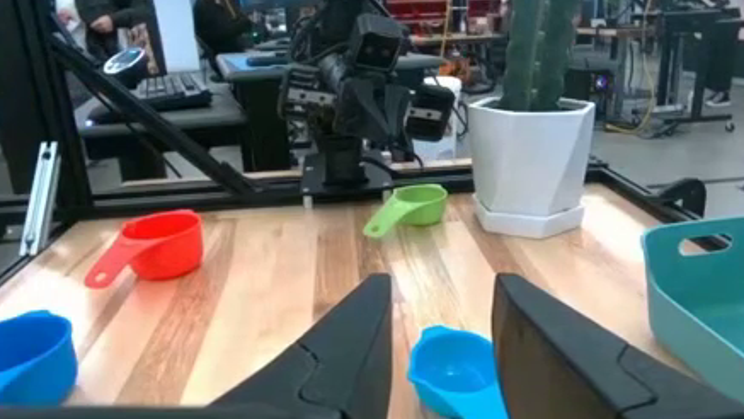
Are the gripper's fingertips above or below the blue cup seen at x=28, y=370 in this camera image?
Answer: above
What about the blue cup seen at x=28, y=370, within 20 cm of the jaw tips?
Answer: no
